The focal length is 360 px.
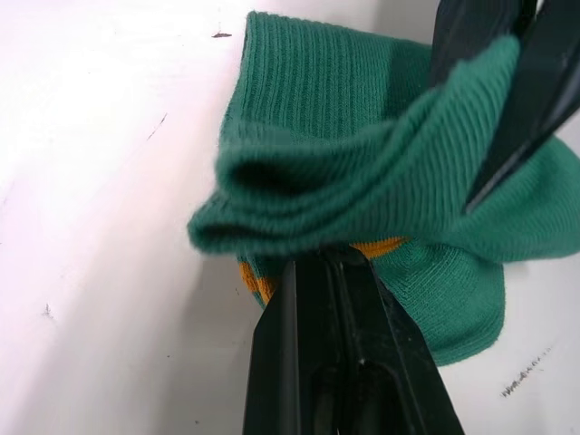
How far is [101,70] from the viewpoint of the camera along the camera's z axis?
13.0cm

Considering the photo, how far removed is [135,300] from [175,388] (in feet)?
0.08

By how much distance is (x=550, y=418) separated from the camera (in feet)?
0.30

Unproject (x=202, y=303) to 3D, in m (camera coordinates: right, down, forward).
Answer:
(-0.023, 0.024, 0.097)

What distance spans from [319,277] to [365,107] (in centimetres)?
6.5

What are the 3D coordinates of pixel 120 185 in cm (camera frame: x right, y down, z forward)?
(-5.2, -1.0, 11.1)

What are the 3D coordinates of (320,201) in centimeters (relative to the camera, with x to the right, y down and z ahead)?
(0.7, -0.3, 7.8)

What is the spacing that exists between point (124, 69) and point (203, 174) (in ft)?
0.18

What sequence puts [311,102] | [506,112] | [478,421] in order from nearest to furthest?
[506,112]
[478,421]
[311,102]

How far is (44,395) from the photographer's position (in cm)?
8.8

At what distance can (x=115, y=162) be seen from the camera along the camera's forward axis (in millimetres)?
114

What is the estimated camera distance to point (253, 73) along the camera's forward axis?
0.12m

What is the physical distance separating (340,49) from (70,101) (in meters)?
0.09

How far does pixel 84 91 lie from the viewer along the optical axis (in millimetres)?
125

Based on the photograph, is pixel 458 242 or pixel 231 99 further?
pixel 231 99

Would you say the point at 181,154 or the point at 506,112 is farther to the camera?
the point at 181,154

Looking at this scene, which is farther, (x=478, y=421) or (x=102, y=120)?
(x=102, y=120)

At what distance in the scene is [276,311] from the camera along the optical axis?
6.9 cm

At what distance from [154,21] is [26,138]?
0.216 ft

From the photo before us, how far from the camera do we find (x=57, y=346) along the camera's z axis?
0.09 m

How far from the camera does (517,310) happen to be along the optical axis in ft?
0.32

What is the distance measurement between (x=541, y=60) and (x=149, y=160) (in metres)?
0.10

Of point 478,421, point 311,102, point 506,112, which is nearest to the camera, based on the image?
point 506,112
